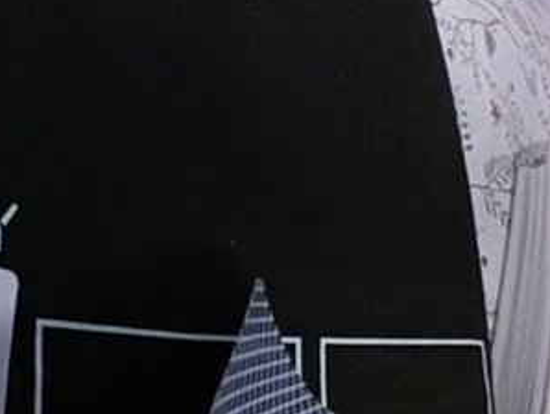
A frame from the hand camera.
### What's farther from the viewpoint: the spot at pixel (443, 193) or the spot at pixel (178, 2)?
The spot at pixel (443, 193).

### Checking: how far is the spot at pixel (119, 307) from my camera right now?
132 mm.

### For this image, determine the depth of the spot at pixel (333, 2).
223 mm.

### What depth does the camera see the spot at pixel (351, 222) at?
189 mm.

